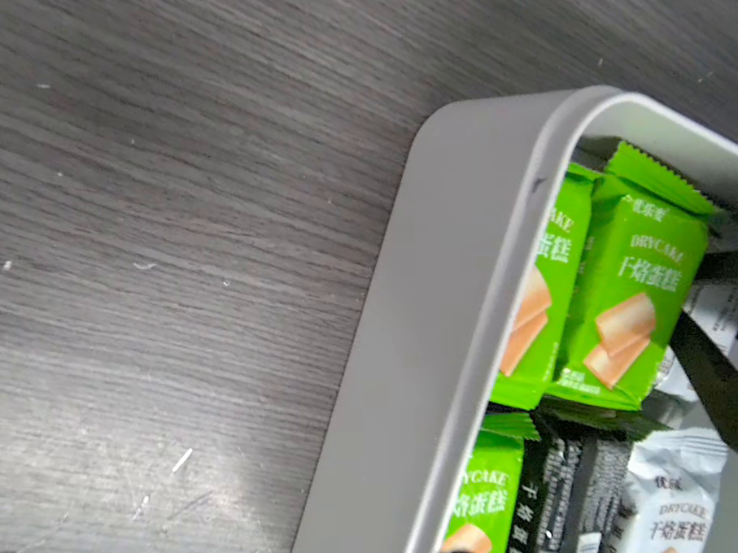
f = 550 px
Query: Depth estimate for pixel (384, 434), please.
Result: 0.176 m
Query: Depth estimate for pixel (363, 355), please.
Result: 0.192 m
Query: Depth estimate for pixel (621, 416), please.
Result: 0.237 m
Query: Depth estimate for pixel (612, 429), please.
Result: 0.229 m
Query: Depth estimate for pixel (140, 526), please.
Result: 0.165 m
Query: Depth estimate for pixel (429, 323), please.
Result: 0.169 m
